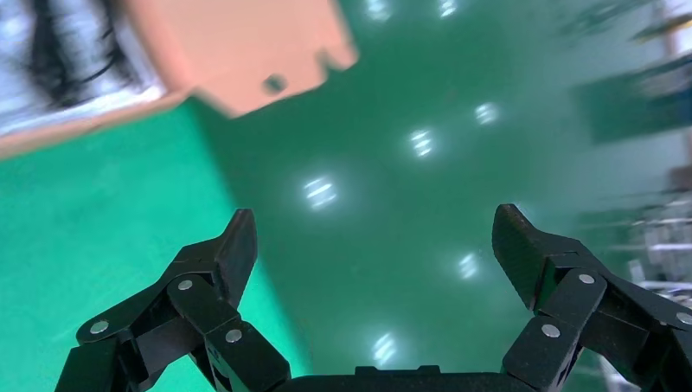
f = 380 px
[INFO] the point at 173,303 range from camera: 94 mm.
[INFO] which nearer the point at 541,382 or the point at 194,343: The point at 541,382.
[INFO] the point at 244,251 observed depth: 135 mm.
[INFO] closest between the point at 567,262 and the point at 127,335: The point at 127,335.
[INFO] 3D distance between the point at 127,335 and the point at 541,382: 87 mm.
